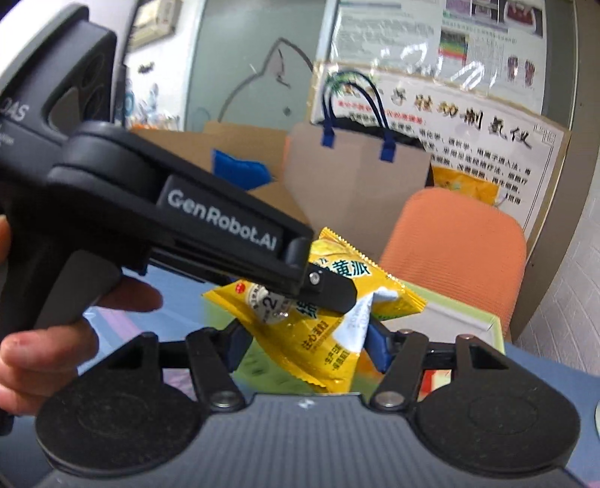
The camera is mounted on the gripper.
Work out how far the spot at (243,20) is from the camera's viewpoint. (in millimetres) approximately 1023 mm
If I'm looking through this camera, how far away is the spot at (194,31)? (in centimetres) approximately 117 cm
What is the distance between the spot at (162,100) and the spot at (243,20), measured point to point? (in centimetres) approximately 80 cm
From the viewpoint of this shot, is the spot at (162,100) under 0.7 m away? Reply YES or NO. NO
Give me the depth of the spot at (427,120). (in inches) approximately 33 in
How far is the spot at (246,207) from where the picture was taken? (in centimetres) approximately 8 cm
